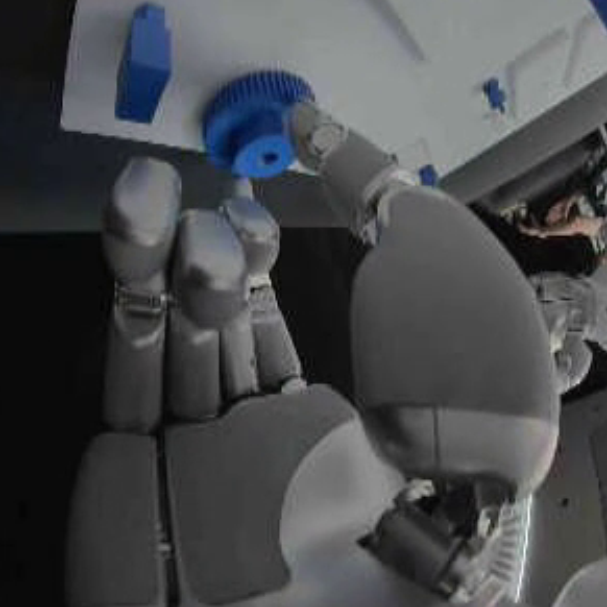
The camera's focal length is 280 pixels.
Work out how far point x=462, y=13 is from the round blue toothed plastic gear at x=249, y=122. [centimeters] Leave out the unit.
10.7
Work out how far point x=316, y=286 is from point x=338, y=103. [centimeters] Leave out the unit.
69.4
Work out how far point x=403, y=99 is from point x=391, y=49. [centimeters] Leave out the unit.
4.7
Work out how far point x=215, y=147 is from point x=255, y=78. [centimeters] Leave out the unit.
3.4
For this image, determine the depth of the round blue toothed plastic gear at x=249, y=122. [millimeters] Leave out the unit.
112
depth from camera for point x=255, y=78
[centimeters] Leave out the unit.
10.2
